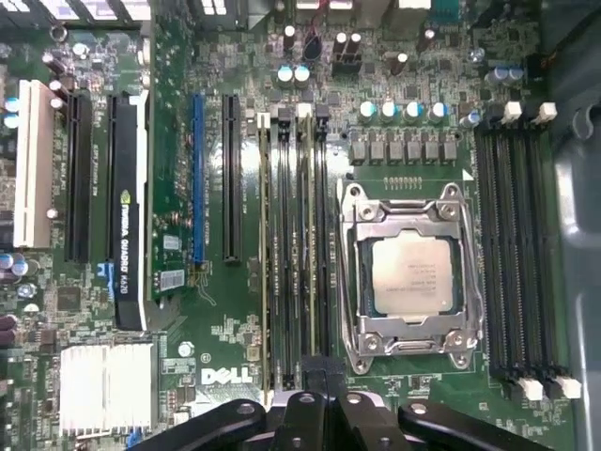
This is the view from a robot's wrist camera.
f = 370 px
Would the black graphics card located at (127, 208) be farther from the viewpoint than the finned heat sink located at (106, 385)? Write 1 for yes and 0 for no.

0

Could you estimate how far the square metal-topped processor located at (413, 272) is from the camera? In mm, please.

199 millimetres.

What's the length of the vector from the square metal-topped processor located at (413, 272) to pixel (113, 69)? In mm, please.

200 millimetres.

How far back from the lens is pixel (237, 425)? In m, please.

0.096 metres.

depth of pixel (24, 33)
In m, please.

0.206 metres.

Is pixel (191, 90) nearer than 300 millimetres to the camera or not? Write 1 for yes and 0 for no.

1

